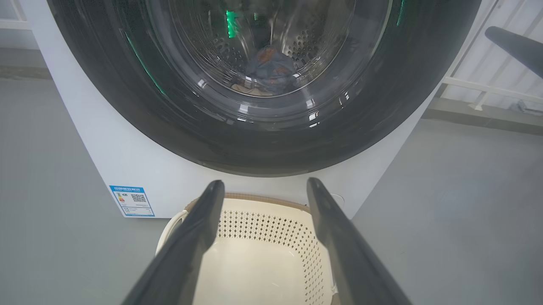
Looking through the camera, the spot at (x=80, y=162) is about 22.0 inches away.
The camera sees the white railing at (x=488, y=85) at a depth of 45.1 inches.
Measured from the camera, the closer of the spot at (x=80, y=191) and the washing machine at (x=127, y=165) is the washing machine at (x=127, y=165).
